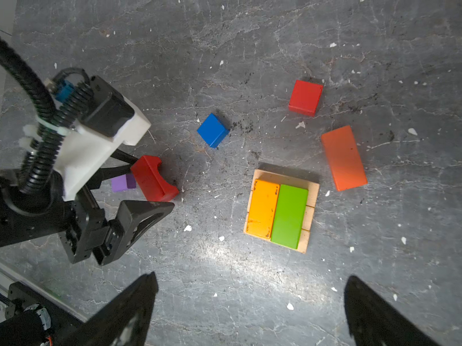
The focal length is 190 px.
If the green bar rolls and bumps the notched red block near column 158, row 191, does the notched red block near column 158, row 191 get pushed right or left as the camera sees it?
a: right
b: left
Answer: b
Once the picture is rotated 180 degrees, which would have the smaller top-origin y pixel value, the red cube near column 306, row 91 or the notched red block near column 158, row 191?
a: the red cube
b: the notched red block
Answer: b
Numbering the items starting from the image's right edge, which gets number 1, the notched red block near column 158, row 191 or the green bar?
a: the green bar
b: the notched red block
Answer: a
Judged from the camera's view, is the sentence 'the red cube near column 306, row 91 is not on the gripper's right' false or true?
a: false
b: true
Answer: a
Suppose the red cube near column 306, row 91 were carried across to the other side of the gripper. Would the gripper then be to the left of it, as the camera sees it?
a: no
b: yes
Answer: a
